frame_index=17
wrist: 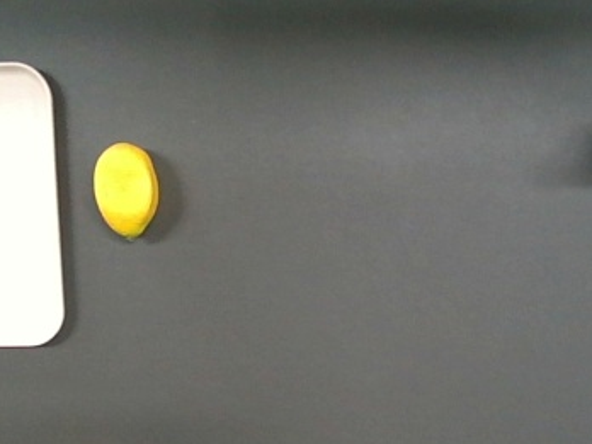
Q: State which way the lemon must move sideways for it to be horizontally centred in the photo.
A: right
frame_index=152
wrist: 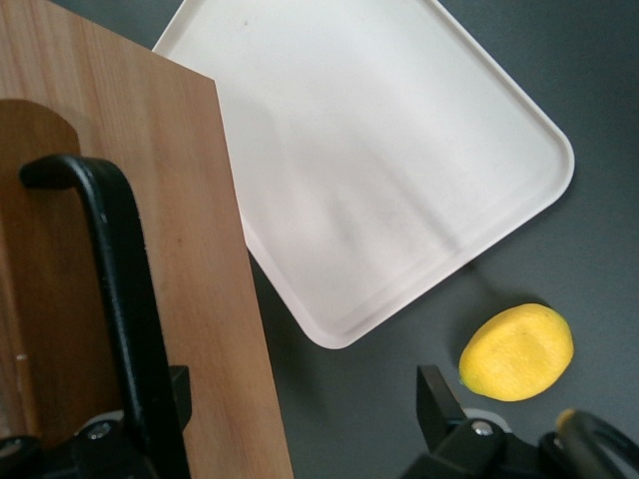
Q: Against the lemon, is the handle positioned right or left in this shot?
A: left
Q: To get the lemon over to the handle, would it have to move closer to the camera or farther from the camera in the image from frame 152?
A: closer
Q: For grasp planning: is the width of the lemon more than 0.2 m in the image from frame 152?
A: no
